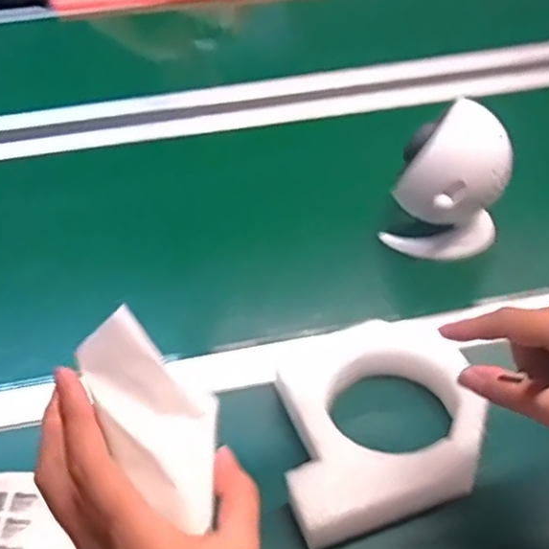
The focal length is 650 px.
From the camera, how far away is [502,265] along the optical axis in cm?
216.5

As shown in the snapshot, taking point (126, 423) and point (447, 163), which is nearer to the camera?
point (126, 423)

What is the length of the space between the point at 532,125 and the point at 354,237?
1.226m

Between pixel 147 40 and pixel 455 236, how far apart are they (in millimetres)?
1036

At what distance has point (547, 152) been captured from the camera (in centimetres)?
180.6

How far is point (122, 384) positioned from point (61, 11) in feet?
3.719

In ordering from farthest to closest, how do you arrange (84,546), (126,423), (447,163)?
(447,163)
(126,423)
(84,546)

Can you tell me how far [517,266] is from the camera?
84.98 inches

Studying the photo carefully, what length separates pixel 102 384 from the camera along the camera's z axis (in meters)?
0.308

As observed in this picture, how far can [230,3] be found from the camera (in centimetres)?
132.8

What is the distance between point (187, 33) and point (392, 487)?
4.083 ft

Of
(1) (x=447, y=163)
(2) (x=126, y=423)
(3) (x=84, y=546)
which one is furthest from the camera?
(1) (x=447, y=163)

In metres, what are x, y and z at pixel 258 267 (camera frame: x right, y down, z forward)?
(-0.018, -0.006, 0.732)

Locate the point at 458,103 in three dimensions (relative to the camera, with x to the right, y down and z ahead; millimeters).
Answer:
(170, -156, 611)

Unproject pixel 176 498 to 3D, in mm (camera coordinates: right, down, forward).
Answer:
(-45, 104, 297)

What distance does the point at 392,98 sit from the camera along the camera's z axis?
0.917 m

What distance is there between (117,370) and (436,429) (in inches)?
11.42

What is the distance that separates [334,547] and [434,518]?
7.9 cm

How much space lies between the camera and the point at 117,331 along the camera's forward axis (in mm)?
311

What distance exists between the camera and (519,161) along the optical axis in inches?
73.42

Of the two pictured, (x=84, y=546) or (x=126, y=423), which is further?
(x=126, y=423)

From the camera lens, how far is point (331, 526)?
406 mm
